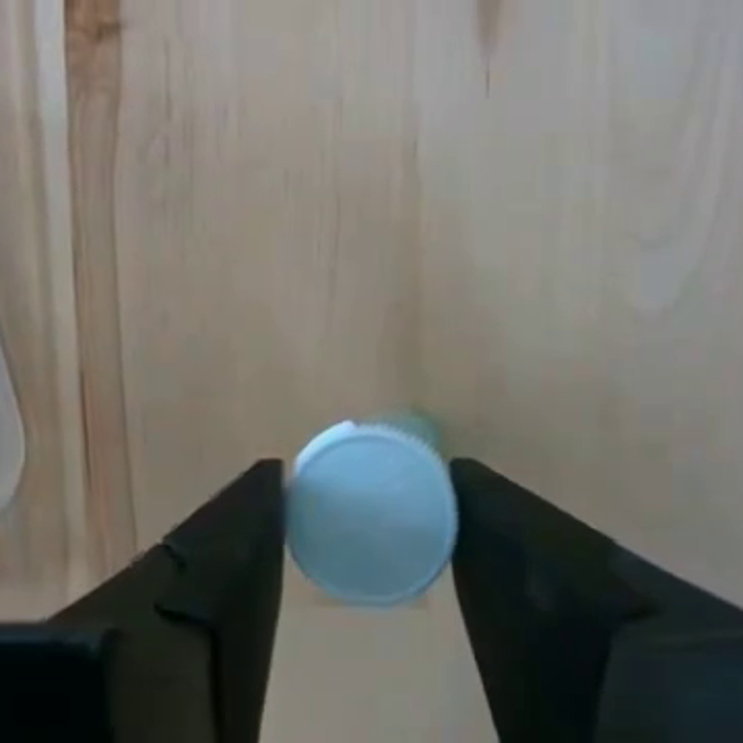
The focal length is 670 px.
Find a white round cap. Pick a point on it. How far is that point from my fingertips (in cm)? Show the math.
Where the fingertips would meet: pixel (376, 493), depth ≈ 11.0 cm
White round cap: pixel (372, 512), depth ≈ 9.3 cm
Ahead = object depth − fingertip depth = 9.3 − 11.0 = -1.7 cm
Right of the fingertips ≈ -0.2 cm
Down from the fingertips ≈ 0.0 cm
Distance = √(ahead² + right² + down²) = √((-1.7)² + (-0.2)² + 0.0²) = 1.7 cm
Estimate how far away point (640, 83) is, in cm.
14.9
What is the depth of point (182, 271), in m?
0.168
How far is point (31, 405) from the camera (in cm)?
17.7
